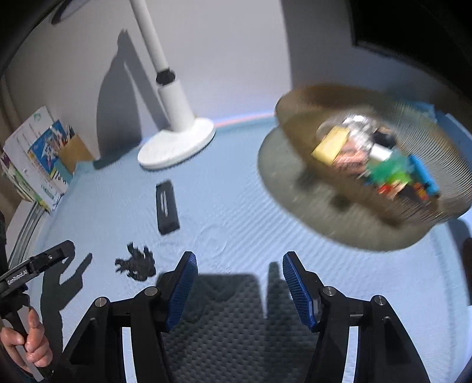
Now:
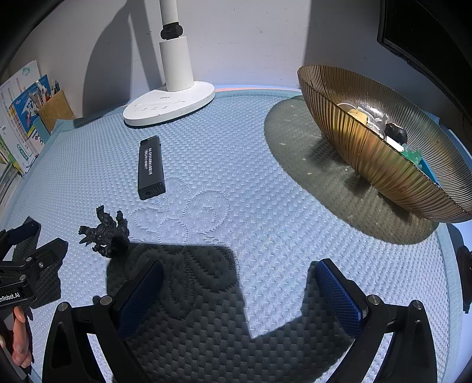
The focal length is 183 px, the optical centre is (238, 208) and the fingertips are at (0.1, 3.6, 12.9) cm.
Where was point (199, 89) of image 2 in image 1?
[199, 129]
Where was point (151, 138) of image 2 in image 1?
[164, 182]
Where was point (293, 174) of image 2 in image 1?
[282, 201]
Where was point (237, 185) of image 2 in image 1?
[235, 217]
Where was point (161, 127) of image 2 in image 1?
[172, 170]
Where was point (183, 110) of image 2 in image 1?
[189, 151]
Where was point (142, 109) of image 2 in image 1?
[153, 153]
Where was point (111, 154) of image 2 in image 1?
[132, 195]
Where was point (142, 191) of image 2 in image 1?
[161, 228]
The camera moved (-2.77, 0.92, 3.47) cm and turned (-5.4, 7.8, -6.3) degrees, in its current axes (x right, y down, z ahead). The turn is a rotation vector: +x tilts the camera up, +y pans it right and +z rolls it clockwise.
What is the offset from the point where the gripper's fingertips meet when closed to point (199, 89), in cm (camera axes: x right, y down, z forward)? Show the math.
Same point in image 1: (199, 129)
Lens distortion: too large to triangulate
Depth by eye ≈ 24.3 cm
Right of the camera ≈ -6.2 cm
Down from the camera ≈ -19.1 cm
From the fingertips = (right, down, depth) - fingertips = (-6.2, -19.1, 24.3) - (0.1, 3.6, 12.9) = (-6.3, -22.7, 11.4) cm
Is that point where the fingertips would close? no
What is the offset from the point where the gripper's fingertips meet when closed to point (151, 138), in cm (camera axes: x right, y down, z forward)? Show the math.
Same point in image 1: (164, 182)
Lens distortion: too large to triangulate
Depth by eye ≈ 17.7 cm
Right of the camera ≈ -9.7 cm
Down from the camera ≈ -7.8 cm
From the fingertips = (right, down, depth) - fingertips = (-9.7, -7.8, 17.7) - (0.1, 3.6, 12.9) = (-9.8, -11.4, 4.8) cm
Is that point where the fingertips would close? no
